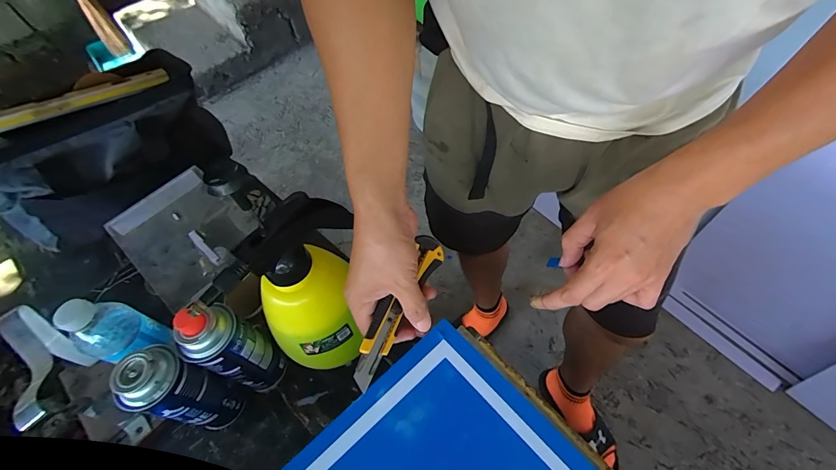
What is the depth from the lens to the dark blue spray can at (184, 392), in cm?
45.4
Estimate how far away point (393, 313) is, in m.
0.368
